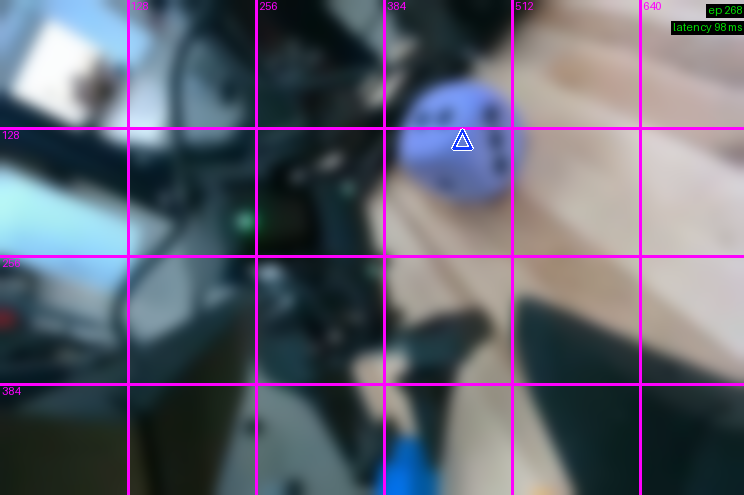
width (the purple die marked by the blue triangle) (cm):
10.7
